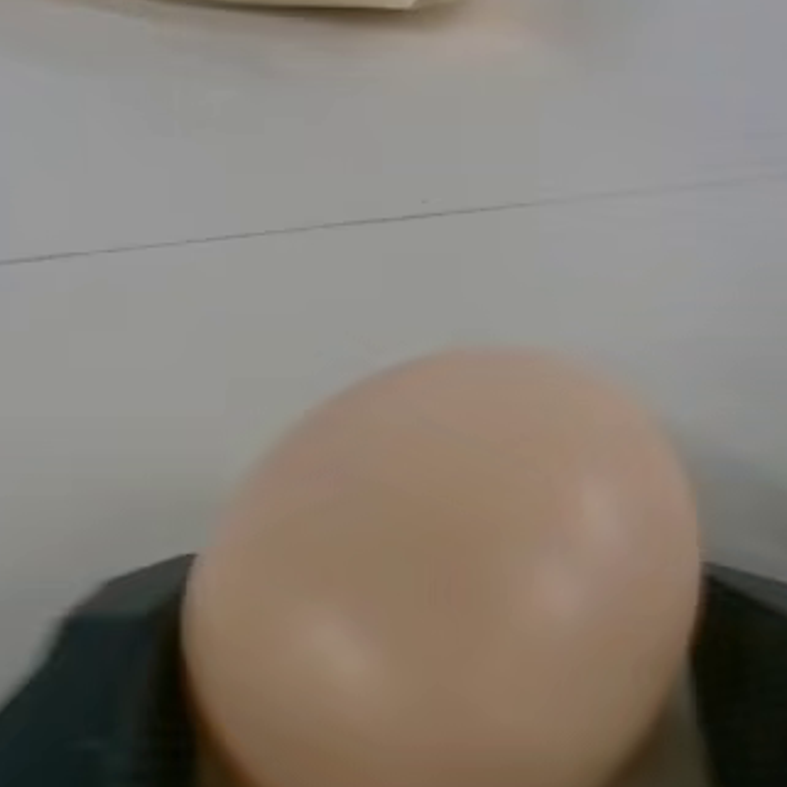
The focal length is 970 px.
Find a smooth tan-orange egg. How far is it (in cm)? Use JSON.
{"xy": [437, 609], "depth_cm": 7.3}
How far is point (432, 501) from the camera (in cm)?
7.6
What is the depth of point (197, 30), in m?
0.223
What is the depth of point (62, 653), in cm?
7.6
